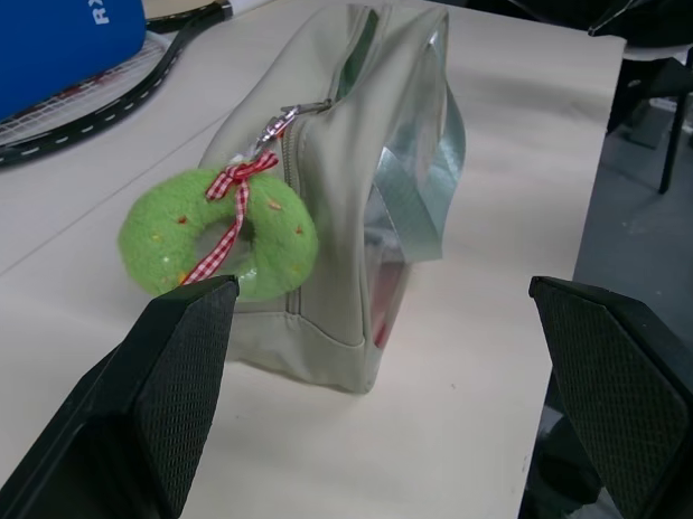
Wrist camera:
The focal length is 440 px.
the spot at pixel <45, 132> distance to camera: 40 cm
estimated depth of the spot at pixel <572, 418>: 8 cm
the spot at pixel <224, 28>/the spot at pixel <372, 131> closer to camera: the spot at pixel <372, 131>
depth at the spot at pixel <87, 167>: 40 cm
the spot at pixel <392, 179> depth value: 20 cm
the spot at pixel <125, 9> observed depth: 50 cm
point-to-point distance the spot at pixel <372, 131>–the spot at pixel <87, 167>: 33 cm
